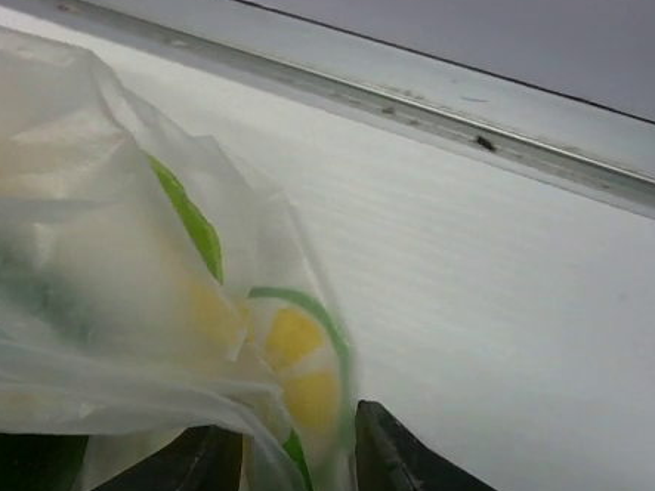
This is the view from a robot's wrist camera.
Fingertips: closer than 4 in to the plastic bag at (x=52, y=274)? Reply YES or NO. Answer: YES.
